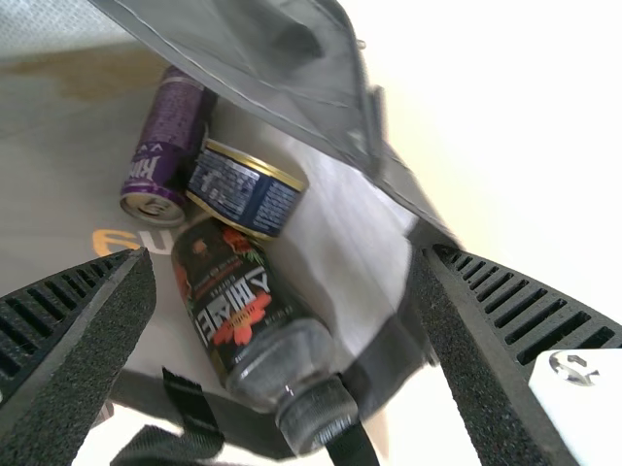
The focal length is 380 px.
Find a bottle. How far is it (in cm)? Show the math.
Position in the image: (266, 344)
Edge pixels: (216, 371), (302, 300)
Apparent size = sqrt((302 - 216)^2 + (371 - 300)^2) = 112 px
Real size ≈ 6.6 cm
Distance = focal length * real size / apparent size = 380 * 6.6 / 112 = 22.4 cm
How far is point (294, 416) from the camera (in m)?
0.20
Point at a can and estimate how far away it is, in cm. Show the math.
Position in the image: (245, 191)
Edge pixels: (226, 222), (258, 159)
Apparent size = sqrt((258 - 226)^2 + (222 - 159)^2) = 71 px
Real size ≈ 4.8 cm
Distance = focal length * real size / apparent size = 380 * 4.8 / 71 = 25.7 cm
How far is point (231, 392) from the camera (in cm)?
22.1
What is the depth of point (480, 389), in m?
0.07
